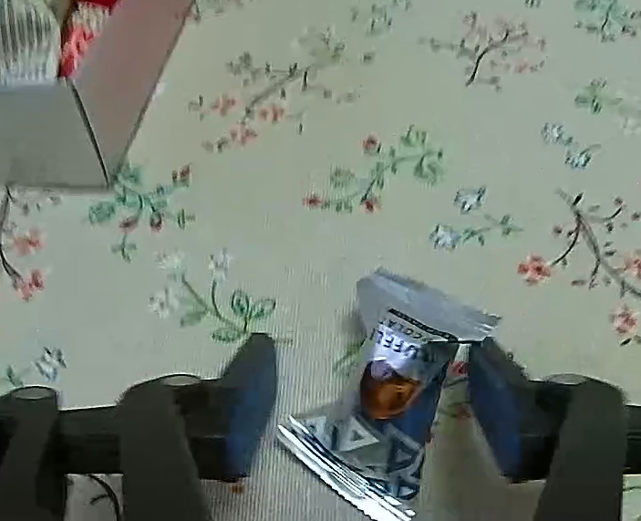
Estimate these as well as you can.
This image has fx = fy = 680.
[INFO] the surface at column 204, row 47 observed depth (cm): 28.1
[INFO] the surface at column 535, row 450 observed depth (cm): 9.2
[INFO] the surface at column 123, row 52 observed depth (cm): 22.7
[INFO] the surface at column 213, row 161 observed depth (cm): 23.8
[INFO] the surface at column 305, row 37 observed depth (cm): 28.3
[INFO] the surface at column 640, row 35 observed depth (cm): 27.7
